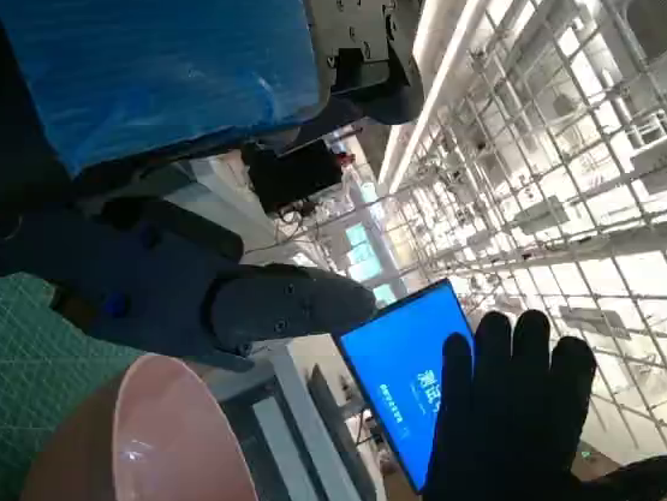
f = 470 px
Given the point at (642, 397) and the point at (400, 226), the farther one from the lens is the point at (400, 226).
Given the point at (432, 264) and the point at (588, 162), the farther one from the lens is the point at (432, 264).
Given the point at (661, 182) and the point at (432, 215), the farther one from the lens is the point at (432, 215).
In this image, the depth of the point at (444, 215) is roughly 5.61 meters.
